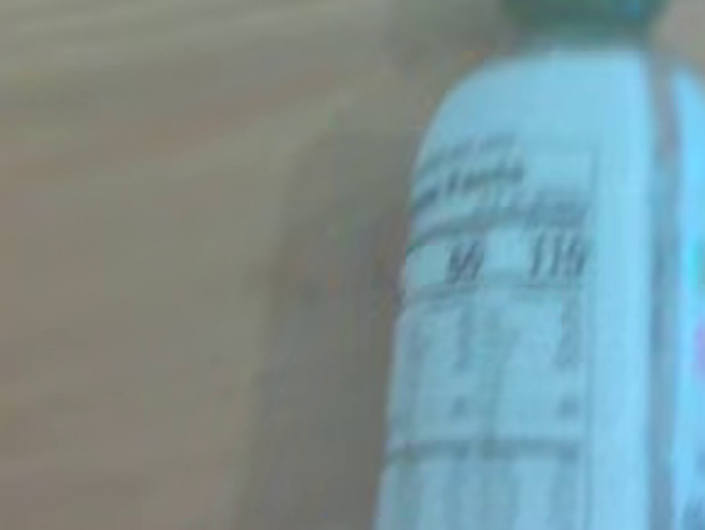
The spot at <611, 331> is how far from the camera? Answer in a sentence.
Measured from the camera, the spot at <611, 331> is 24.6 centimeters away.
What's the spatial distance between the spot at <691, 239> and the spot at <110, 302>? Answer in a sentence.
The direct distance between the spot at <691, 239> and the spot at <110, 302> works out to 11.4 centimeters.
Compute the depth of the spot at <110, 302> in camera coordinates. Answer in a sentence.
The distance between the lens and the spot at <110, 302> is 29.6 centimeters.
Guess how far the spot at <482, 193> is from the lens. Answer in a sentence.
Seen from the camera, the spot at <482, 193> lies at a depth of 25.7 centimeters.
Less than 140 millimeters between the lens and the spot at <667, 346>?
No
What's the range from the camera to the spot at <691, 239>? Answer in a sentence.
Seen from the camera, the spot at <691, 239> lies at a depth of 25.5 centimeters.
